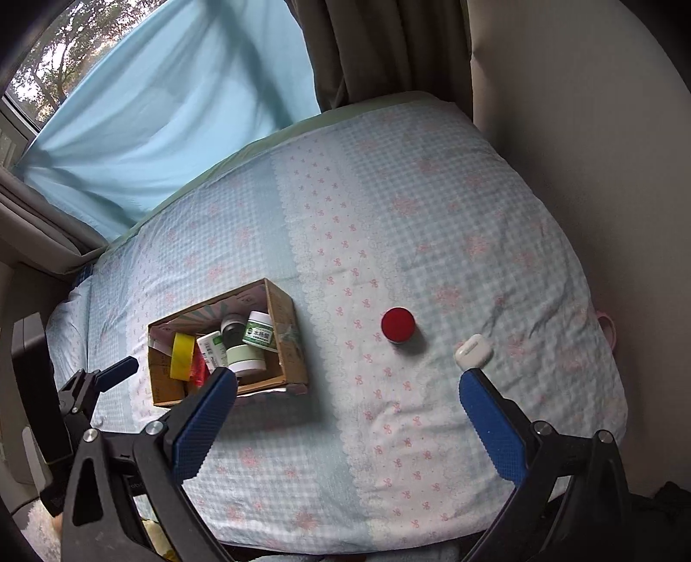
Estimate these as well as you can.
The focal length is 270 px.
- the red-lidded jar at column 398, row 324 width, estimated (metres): 0.052
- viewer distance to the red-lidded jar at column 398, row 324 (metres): 0.384
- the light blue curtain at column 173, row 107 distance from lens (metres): 0.588
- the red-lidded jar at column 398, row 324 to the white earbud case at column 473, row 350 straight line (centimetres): 12.2
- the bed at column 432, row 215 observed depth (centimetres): 45.7
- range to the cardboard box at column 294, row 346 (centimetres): 41.5
